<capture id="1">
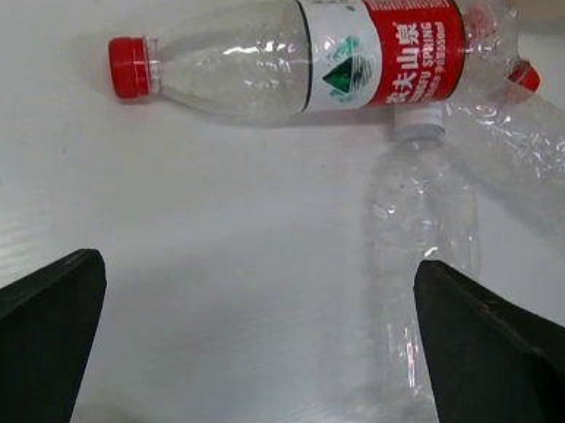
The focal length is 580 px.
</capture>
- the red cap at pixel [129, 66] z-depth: 11 in
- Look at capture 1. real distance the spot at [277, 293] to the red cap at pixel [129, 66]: 6 in
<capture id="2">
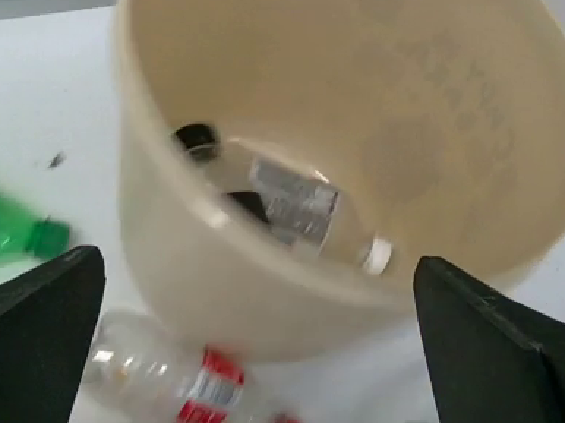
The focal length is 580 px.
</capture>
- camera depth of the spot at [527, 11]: 13 in
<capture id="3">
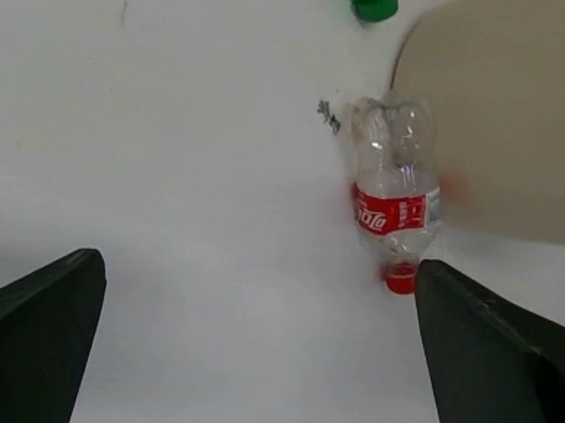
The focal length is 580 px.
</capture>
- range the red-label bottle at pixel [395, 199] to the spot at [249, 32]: 6 in
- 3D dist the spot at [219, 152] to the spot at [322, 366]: 7 in
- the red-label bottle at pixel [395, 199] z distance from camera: 16 in
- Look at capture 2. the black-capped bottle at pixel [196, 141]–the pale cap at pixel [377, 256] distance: 6 in
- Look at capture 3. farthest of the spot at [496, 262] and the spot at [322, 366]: the spot at [496, 262]
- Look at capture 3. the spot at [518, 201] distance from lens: 16 in
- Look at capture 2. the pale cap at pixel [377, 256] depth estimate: 17 in
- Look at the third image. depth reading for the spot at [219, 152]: 14 in
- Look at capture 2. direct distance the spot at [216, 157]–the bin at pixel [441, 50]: 7 in
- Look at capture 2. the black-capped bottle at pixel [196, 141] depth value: 16 in
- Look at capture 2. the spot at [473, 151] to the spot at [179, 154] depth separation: 6 in
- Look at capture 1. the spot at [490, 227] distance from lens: 17 in
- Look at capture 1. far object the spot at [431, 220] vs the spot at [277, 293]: the spot at [431, 220]
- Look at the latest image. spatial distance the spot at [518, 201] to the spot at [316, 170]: 6 in
